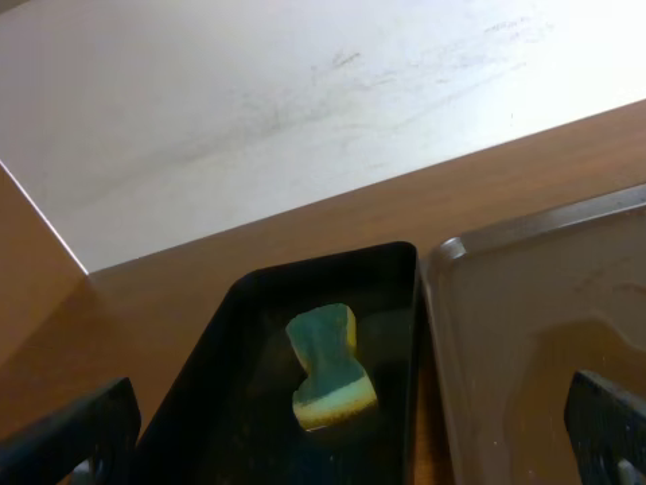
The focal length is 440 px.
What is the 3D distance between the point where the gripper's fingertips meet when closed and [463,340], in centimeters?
24.6

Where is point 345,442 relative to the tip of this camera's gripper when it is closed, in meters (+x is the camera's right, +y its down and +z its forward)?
(0.008, 0.096, 0.189)

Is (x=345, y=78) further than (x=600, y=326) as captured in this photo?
Yes

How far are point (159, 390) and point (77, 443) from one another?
1.180 feet

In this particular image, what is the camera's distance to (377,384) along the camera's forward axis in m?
0.31

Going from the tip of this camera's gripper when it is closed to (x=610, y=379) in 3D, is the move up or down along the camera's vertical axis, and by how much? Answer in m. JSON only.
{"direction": "down", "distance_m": 0.048}

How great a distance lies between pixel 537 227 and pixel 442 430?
21.7cm

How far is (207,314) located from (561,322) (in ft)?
1.17

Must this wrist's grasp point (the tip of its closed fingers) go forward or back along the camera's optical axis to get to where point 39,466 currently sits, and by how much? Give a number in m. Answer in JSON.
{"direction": "back", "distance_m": 0.022}

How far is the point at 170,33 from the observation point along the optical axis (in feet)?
1.83

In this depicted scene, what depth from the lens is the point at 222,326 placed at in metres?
0.40

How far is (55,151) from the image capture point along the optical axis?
65.7 cm

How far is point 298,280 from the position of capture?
424mm

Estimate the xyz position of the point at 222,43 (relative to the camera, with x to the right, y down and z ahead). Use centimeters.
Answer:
(-12.4, -24.8, 55.6)

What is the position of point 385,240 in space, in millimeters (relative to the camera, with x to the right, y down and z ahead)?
(70, -2, 480)

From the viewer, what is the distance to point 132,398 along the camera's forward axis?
0.10 m

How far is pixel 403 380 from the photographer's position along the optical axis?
30.8 centimetres

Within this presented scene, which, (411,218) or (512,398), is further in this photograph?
(411,218)

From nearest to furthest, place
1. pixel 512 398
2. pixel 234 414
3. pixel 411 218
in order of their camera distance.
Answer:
pixel 512 398
pixel 234 414
pixel 411 218

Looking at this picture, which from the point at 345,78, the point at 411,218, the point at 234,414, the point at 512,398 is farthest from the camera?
the point at 345,78

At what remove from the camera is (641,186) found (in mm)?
362

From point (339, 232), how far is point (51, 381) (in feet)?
1.19

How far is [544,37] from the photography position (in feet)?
1.67

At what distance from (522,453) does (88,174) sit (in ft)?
2.19

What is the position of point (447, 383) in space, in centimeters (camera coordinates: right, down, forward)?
(8.5, 9.6, 29.2)

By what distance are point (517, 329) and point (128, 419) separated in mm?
278

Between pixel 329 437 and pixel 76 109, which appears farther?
pixel 76 109
